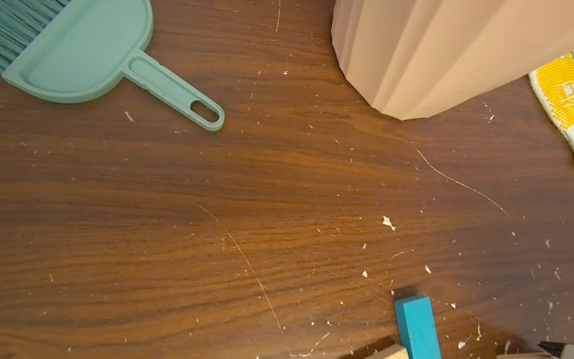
Between the point at (40, 217) and the green hand brush at (74, 41), what's the distance, in inches? Format: JSON -> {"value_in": 4.8}
Camera distance of the point at (544, 190), in inches? Format: JSON -> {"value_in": 13.4}
Could you estimate how far the green hand brush at (74, 41) is from the camera, in inches? Format: JSON -> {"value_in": 8.5}
What distance is the point at (40, 217) from the camera at, in inches? Format: JSON -> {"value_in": 7.4}
Depth to the point at (417, 23), please. Give it in inches. Format: JSON -> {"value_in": 7.5}
Farther one, the point at (143, 104) or the point at (130, 350)? Format: JSON -> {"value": "point at (143, 104)"}
